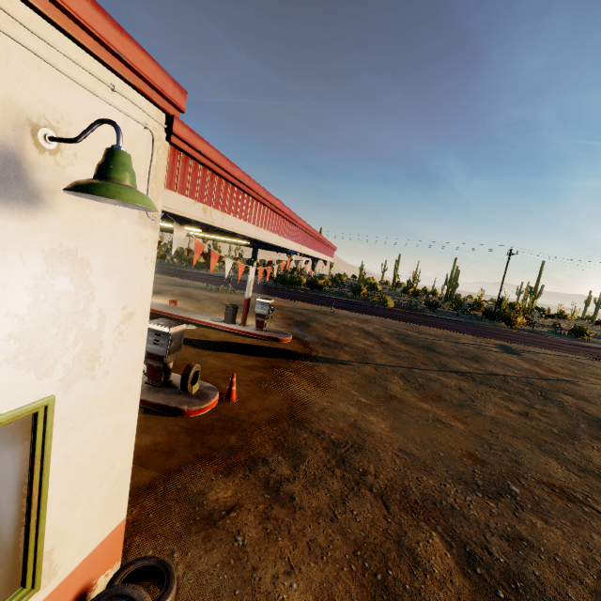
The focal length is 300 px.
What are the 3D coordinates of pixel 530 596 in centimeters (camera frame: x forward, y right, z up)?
(392, 300, -386)

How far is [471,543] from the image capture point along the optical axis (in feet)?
15.0

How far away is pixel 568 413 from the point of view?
33.8 feet

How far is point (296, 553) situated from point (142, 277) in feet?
13.0

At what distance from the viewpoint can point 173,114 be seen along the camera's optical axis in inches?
103

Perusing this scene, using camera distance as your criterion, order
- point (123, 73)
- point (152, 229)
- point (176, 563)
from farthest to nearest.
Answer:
point (176, 563) > point (152, 229) > point (123, 73)

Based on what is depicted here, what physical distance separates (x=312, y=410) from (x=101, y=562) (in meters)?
5.42

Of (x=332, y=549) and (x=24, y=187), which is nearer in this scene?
(x=24, y=187)

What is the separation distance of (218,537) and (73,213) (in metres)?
4.23

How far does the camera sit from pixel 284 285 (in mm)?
36781

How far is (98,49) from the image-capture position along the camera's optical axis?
1.88 m

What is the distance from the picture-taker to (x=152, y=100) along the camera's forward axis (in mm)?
2381

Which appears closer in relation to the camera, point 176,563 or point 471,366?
point 176,563

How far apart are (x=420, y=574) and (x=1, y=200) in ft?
18.8

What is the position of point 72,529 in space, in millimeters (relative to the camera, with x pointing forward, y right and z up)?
(2531, -1918, -1926)

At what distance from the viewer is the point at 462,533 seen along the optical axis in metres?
4.73

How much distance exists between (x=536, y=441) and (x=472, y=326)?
21.4 metres

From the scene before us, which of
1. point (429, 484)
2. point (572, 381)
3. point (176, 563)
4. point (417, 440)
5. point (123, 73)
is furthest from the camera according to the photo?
point (572, 381)

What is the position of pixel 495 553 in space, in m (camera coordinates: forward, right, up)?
(4.46, 2.89, -3.76)

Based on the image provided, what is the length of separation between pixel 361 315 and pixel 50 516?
21.8m

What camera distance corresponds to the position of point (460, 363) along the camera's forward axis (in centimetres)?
1455

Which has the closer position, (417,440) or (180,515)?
(180,515)

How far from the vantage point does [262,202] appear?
4930 millimetres
